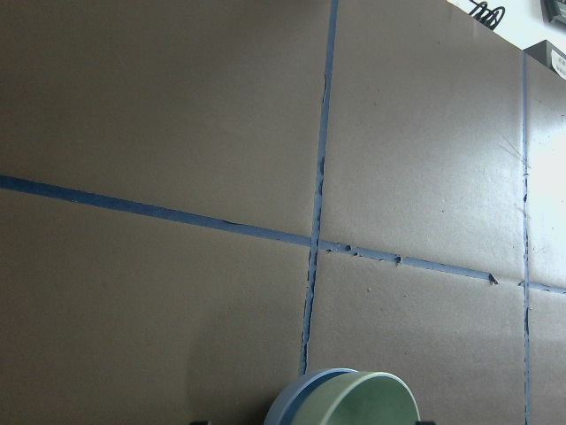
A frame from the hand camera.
<question>Which one is closer up, point (x=253, y=26) or point (x=368, y=123)? Tell me briefly.</question>
<answer>That would be point (x=253, y=26).</answer>
<question>How far is point (x=41, y=209) from where the picture was taken? Tell me briefly.</question>
<answer>Looks like 12.4 inches.</answer>
<question>Is it more than 60 inches from the camera to point (x=552, y=219)?</question>
<answer>no</answer>
<question>How far from the camera would you say point (x=36, y=37) is? Tell me briefly.</question>
<answer>Roughly 12.9 inches.</answer>
<question>For the log: distance between point (x=157, y=199) and point (x=552, y=219)? Tell me briefly.</question>
<answer>25.7 inches or so.</answer>
